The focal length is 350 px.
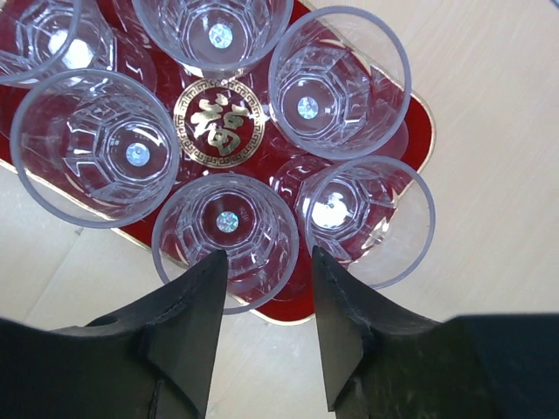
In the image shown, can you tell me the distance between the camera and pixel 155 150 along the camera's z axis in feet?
0.66

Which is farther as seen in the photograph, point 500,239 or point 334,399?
point 500,239

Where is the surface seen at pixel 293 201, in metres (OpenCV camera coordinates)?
(0.008, -0.007, 0.224)

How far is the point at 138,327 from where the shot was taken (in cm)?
6.6

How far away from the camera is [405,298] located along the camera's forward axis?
0.25 metres

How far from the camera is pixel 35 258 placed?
0.21 meters

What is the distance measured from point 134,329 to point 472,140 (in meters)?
0.25

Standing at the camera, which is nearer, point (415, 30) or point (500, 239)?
point (415, 30)

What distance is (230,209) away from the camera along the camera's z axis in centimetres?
19.2

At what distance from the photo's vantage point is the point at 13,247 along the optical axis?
20.6 centimetres

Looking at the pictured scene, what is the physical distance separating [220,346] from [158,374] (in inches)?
7.17

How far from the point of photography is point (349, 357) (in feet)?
0.22

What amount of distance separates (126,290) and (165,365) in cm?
17.1

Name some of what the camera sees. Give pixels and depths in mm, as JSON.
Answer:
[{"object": "gold emblem", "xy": [217, 122], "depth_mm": 209}]

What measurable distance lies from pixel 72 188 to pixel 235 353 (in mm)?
148

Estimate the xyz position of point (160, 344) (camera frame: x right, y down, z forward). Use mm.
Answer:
(-23, 25, 66)

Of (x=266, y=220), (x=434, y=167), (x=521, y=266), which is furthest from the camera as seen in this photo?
(x=521, y=266)

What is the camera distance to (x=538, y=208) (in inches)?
10.05
